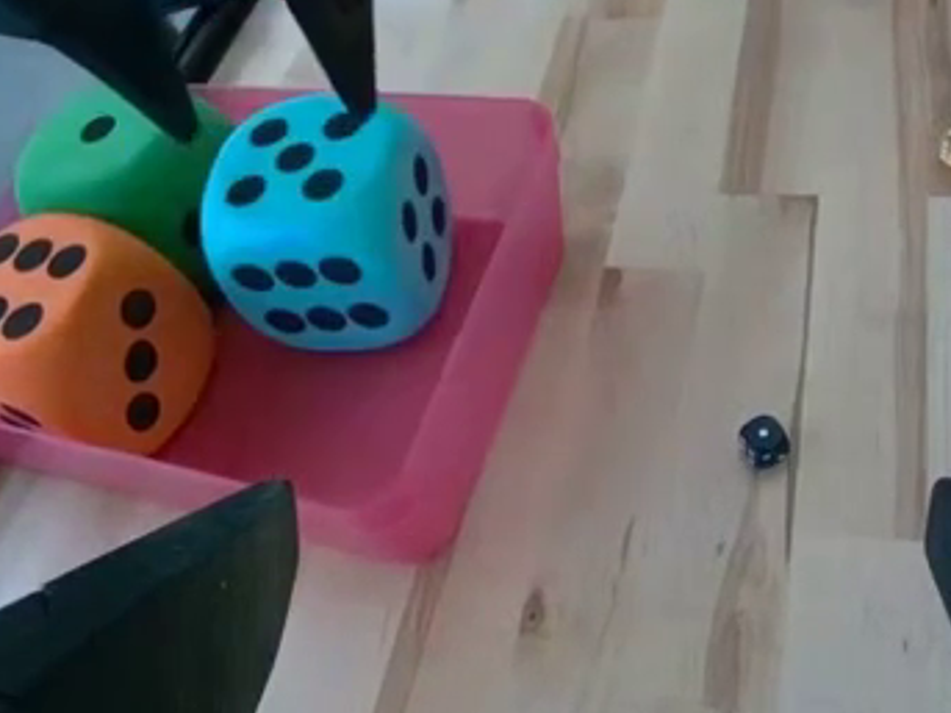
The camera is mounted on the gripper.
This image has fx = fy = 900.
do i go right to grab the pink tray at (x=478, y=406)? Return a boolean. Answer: false
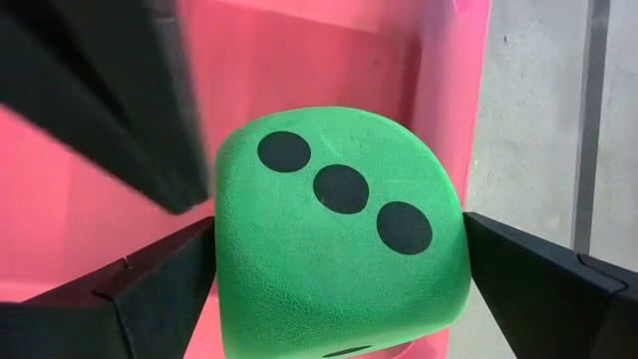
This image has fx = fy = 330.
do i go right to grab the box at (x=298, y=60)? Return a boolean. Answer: false
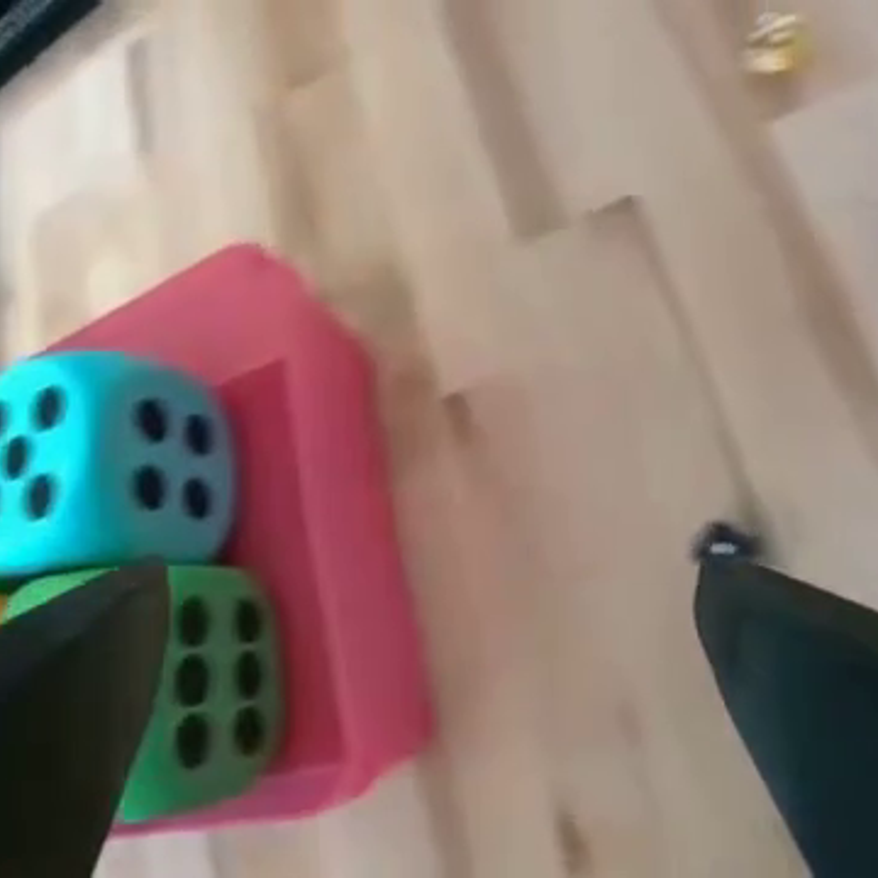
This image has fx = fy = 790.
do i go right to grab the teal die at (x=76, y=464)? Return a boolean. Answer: false
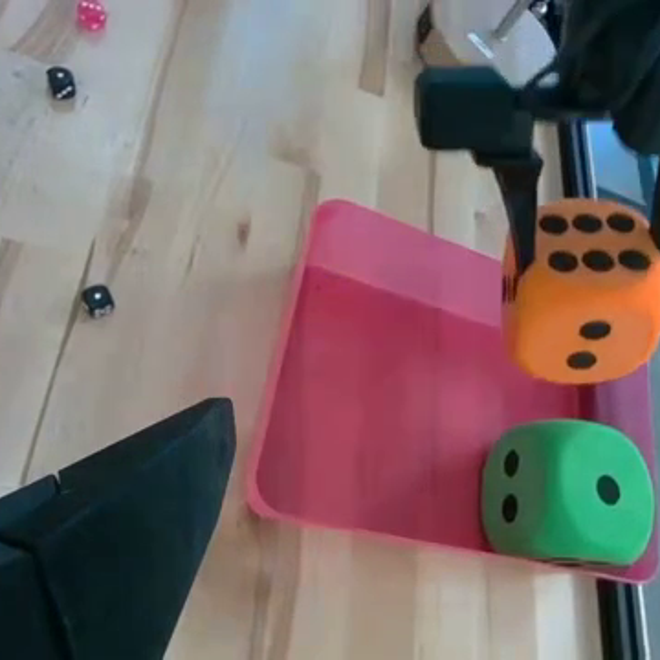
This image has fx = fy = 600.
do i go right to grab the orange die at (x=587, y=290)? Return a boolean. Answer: true
